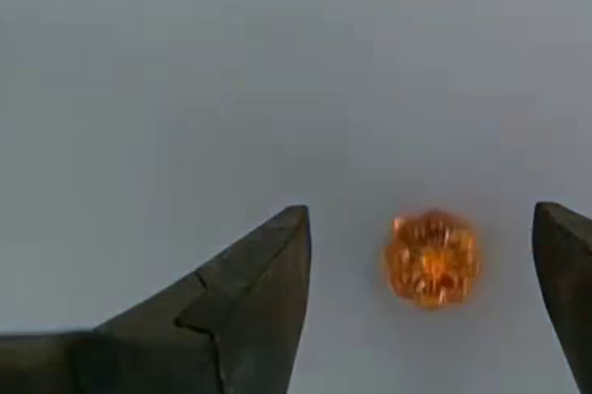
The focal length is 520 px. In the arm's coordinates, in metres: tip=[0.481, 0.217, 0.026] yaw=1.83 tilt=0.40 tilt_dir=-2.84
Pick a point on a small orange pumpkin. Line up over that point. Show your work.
Small orange pumpkin: pixel (431, 259)
Going straight down, the gripper lands at: (416, 229)
Gap right in the picture ≈ 0.003 m
Gap up in the picture ≈ -0.007 m
Picture right, in the arm's axes = (cos(yaw), sin(yaw)) = (cos(1.83), sin(1.83)) = (-0.256, 0.967)
Picture up, in the arm's axes = (-sin(yaw), cos(yaw)) = (-0.967, -0.256)
Move = gap right × picture right + gap up × picture up = 0.003 × (-0.256, 0.967) + (-0.007) × (-0.967, -0.256) = (0.006, 0.005) m
New position = tip + move = (0.481, 0.217) + (0.006, 0.005) = (0.487, 0.222) m
Length of the move = √(0.006² + 0.005²) = 0.008 m
Already lined up (within 0.02 m)? 0.008 < 0.02, so yes
